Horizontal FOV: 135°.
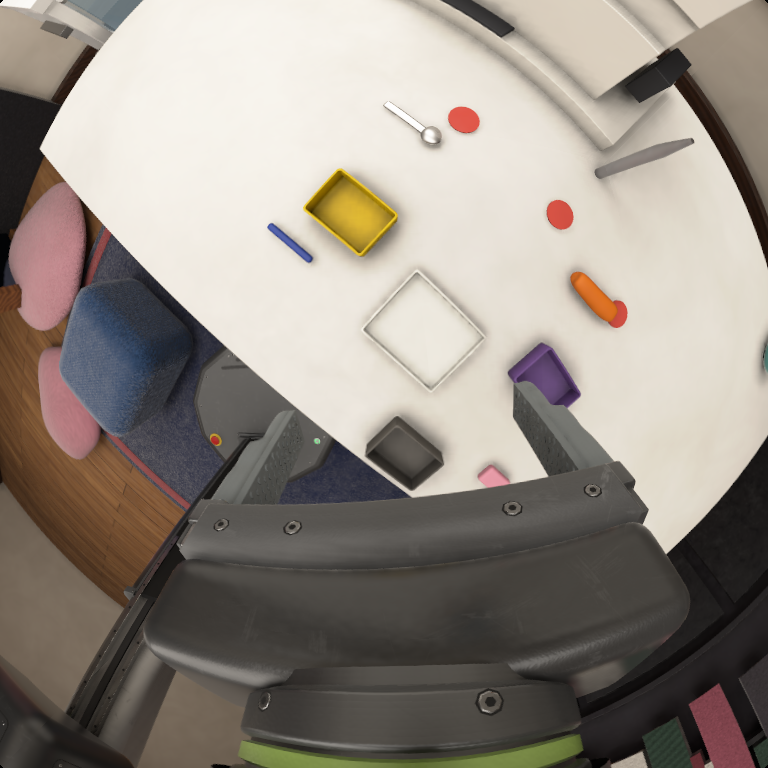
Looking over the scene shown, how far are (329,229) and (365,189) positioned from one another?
2.38 inches

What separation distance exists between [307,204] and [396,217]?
101 mm

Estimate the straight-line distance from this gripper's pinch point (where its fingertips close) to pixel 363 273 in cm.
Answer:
26.0

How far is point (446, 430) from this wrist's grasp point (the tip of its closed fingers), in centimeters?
29.0

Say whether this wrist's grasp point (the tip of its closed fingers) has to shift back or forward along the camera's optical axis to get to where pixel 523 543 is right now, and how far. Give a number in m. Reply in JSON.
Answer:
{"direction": "back", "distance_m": 0.108}

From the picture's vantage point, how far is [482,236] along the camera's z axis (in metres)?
0.352

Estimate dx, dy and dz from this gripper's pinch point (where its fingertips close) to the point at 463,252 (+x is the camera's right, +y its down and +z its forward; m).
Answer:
(0.084, -0.173, 0.198)

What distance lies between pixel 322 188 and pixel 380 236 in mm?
87

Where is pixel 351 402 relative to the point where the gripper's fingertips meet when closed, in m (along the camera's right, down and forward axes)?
(-0.054, 0.009, 0.267)

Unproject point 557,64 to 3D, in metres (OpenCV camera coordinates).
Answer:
(0.222, -0.408, 0.227)

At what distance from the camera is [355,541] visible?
6.4 centimetres

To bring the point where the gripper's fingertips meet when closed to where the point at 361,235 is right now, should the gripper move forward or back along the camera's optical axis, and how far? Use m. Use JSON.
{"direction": "forward", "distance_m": 0.193}

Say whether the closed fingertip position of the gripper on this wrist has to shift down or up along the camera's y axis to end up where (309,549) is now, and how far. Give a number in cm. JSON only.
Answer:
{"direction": "down", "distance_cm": 2.0}

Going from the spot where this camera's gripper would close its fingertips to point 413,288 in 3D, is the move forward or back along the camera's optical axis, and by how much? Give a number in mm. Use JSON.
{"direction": "forward", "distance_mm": 212}

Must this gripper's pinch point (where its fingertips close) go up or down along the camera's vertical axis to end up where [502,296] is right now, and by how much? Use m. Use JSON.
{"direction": "up", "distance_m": 0.124}

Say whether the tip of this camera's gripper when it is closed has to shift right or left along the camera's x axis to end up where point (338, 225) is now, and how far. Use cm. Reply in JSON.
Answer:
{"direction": "left", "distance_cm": 6.5}

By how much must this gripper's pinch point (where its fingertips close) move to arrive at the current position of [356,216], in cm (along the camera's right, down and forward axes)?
(-4.3, -21.2, 18.5)

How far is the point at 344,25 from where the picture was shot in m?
0.248

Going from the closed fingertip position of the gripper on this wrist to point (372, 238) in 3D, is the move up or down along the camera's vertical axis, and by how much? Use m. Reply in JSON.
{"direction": "up", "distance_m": 0.186}

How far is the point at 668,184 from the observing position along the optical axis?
0.969 ft
